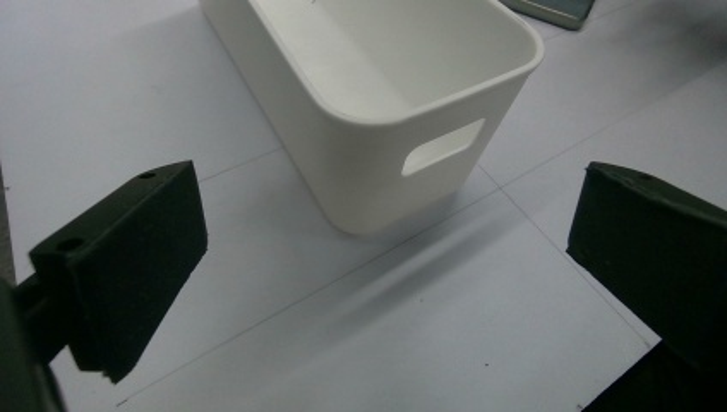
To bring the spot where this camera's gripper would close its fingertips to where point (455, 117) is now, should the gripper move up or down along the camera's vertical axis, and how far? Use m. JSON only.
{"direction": "up", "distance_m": 0.028}

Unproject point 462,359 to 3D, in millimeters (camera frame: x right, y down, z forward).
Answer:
(46, 71, 172)

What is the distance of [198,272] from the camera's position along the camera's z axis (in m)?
0.19

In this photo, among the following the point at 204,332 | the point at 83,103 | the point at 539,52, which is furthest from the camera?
the point at 83,103

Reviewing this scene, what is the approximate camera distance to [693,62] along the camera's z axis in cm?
29.8

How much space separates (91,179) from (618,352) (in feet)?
0.97

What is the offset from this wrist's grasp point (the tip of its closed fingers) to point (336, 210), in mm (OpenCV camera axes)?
(-18, 7, 75)

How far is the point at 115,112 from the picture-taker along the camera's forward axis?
244 mm

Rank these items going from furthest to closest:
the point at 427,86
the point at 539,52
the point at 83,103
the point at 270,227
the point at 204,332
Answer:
1. the point at 83,103
2. the point at 427,86
3. the point at 270,227
4. the point at 204,332
5. the point at 539,52

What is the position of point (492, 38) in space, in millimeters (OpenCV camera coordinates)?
(59, -76, 168)

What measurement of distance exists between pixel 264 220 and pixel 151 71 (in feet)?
0.51

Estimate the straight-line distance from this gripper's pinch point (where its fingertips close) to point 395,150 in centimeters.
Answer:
3.4

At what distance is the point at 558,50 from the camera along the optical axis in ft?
0.98

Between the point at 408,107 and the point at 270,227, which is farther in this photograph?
the point at 408,107

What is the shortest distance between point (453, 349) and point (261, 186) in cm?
13.6

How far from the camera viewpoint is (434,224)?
0.686 ft

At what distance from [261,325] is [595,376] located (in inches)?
6.21

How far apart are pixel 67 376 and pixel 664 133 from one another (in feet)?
1.22

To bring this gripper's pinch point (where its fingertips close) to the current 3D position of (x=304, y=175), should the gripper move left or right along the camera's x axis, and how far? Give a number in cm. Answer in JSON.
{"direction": "left", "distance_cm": 3.8}

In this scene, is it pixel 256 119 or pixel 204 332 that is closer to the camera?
pixel 204 332

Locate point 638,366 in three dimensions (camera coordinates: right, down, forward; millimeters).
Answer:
(130, 76, 175)

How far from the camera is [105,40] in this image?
11.11 inches

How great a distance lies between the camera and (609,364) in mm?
174

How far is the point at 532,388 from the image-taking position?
16.7 cm

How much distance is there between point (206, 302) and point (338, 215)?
0.08 meters

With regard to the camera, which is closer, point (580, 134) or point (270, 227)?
point (270, 227)

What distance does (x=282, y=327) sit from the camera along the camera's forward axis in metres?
0.18
